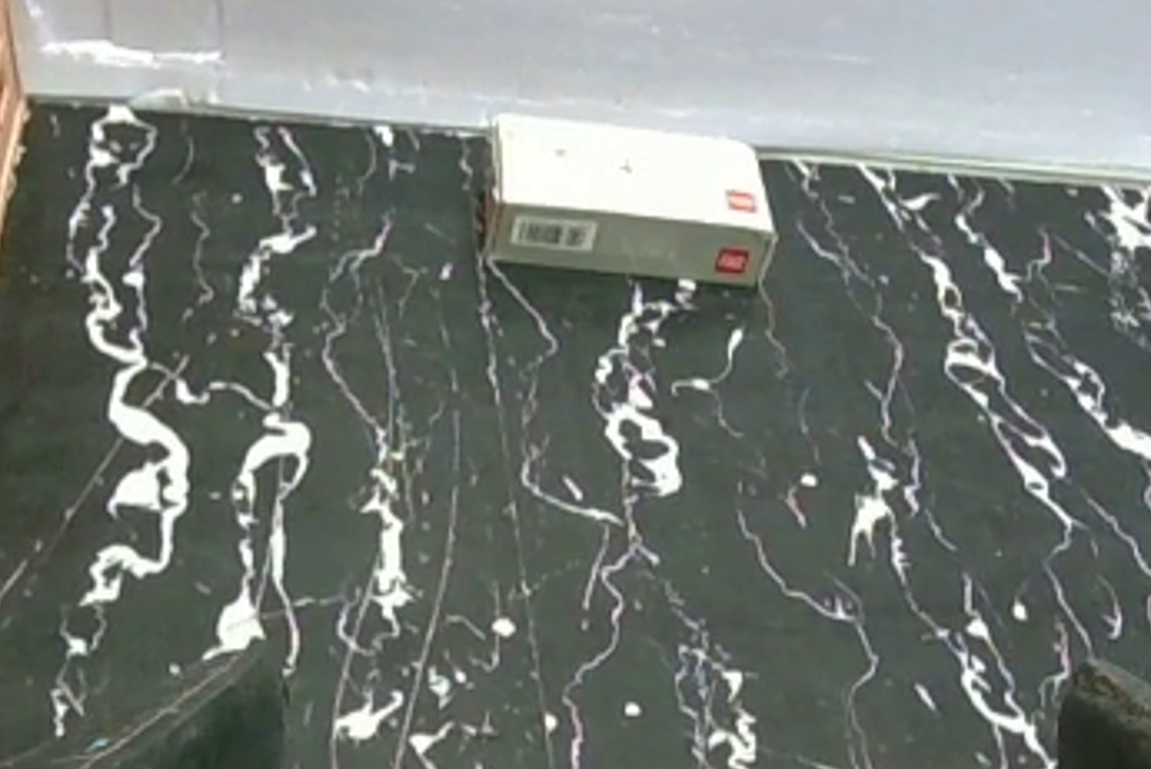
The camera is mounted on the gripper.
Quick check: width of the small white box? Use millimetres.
59
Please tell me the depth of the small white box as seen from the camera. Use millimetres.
512
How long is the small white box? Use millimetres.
110
